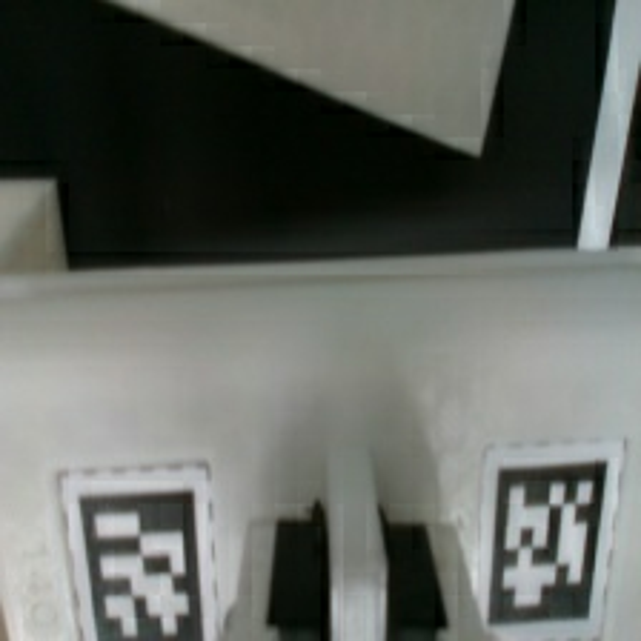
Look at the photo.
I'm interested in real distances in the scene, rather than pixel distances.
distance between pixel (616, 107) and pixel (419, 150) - 61 millimeters
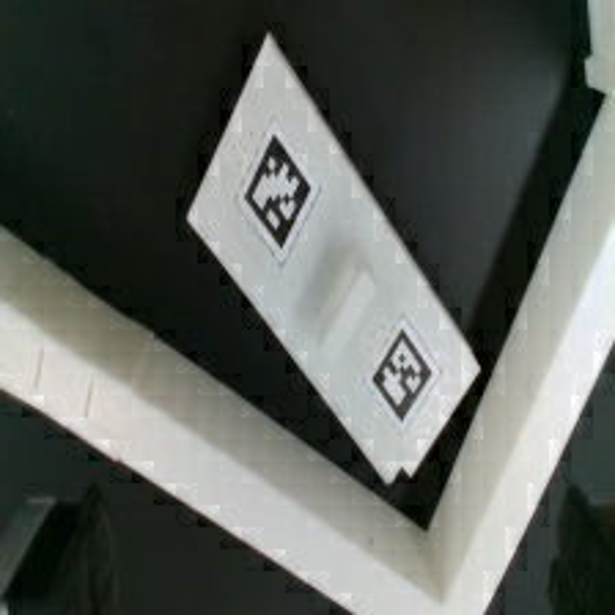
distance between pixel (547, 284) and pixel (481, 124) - 50 millimeters
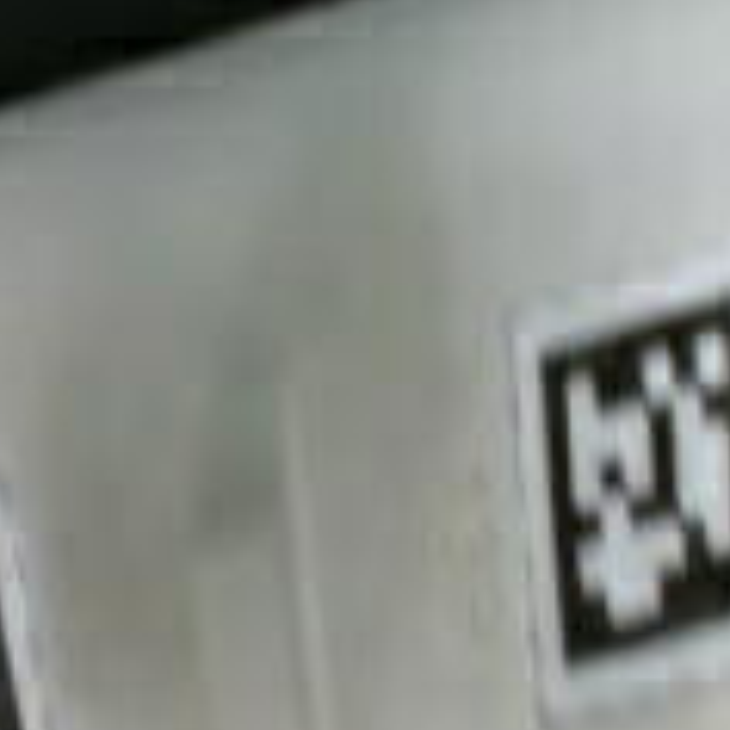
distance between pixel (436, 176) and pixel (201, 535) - 28 millimeters
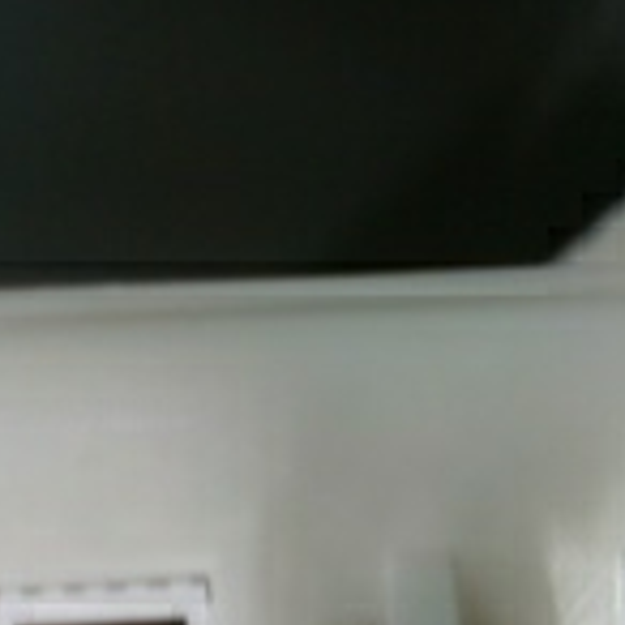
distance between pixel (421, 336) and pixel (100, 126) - 105 millimeters
